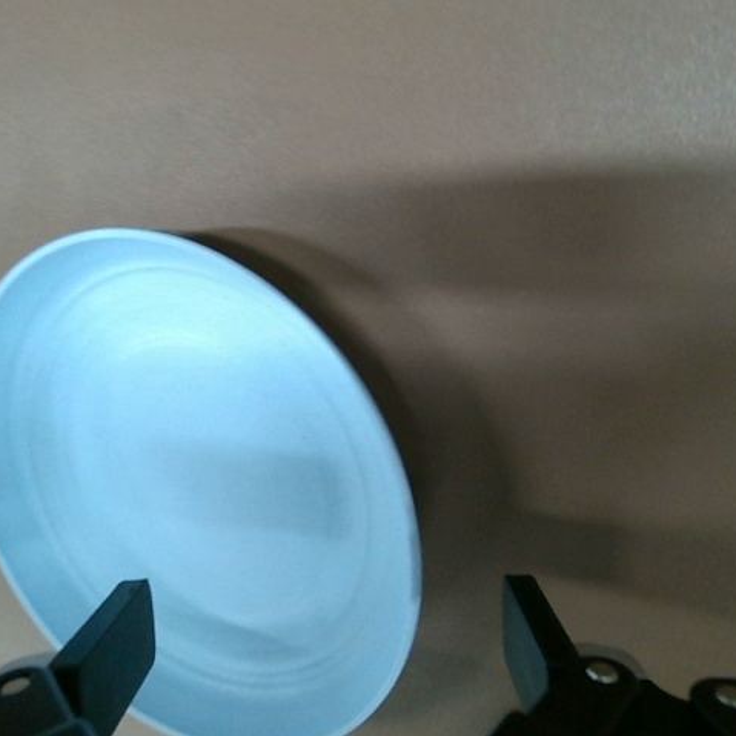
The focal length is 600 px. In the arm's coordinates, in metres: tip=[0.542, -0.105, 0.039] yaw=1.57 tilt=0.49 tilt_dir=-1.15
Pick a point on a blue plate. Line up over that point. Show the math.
Blue plate: at (179, 463)
Spot straight below the gripper: (384, 519)
Offset right in the picture: about -0.090 m
Offset up in the picture: about 0.001 m
Picture right, in the arm's axes = (cos(yaw), sin(yaw)) = (cos(1.57), sin(1.57)) = (0.001, 1.000)
Picture up, in the arm's axes = (-sin(yaw), cos(yaw)) = (-1.000, 0.001)
Move = offset right * picture right + offset up * picture up = -0.090 * (0.001, 1.000) + 0.001 * (-1.000, 0.001) = (-0.001, -0.090) m
New position = tip + move = (0.542, -0.105) + (-0.001, -0.090) = (0.541, -0.195) m
Distance to move = sqrt((-0.001)^2 + (-0.090)^2) = 0.090 m
Already lined up (within 0.02 m)? 0.090 >= 0.02, so no
